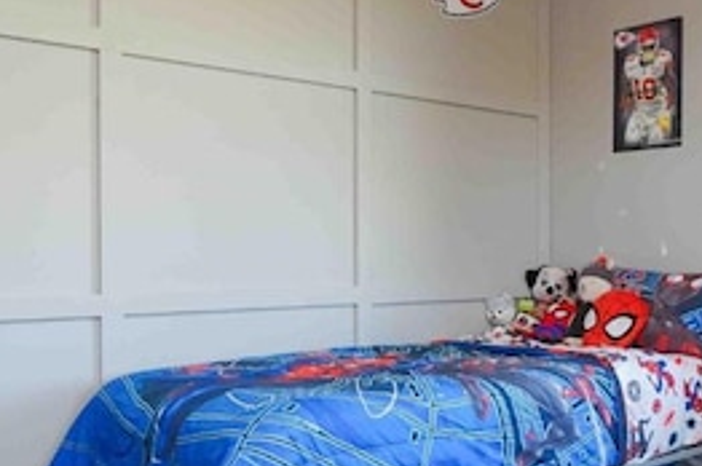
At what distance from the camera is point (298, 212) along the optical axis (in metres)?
3.35

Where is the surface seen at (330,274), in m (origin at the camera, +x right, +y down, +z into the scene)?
(-0.06, 0.17, 3.42)

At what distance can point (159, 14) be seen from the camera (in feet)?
10.1

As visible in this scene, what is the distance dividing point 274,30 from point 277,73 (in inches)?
6.2

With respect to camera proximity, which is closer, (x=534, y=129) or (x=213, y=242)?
(x=213, y=242)

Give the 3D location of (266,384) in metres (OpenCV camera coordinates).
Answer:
(-0.22, 0.43, 2.47)

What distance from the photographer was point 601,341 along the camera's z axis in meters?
3.20

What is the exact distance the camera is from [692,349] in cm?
306

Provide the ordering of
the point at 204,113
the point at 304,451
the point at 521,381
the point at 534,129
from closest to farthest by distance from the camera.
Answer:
the point at 304,451
the point at 521,381
the point at 204,113
the point at 534,129

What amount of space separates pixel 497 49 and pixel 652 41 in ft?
2.32

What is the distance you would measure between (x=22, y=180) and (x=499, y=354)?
64.2 inches

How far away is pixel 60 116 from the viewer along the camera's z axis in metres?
2.90

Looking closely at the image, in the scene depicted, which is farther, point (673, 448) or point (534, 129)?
point (534, 129)

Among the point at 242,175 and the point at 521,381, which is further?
the point at 242,175

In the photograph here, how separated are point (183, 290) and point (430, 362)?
0.88m

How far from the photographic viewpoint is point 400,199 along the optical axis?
3612mm

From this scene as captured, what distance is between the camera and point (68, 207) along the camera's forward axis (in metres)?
2.91

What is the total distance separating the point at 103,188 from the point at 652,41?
7.42 ft

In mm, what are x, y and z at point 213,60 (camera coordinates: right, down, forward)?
(-454, -593, 3171)

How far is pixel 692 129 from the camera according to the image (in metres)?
3.42

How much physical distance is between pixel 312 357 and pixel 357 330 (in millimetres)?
453

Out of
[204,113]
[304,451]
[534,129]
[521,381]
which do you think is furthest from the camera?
[534,129]

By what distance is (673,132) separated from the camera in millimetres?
3491
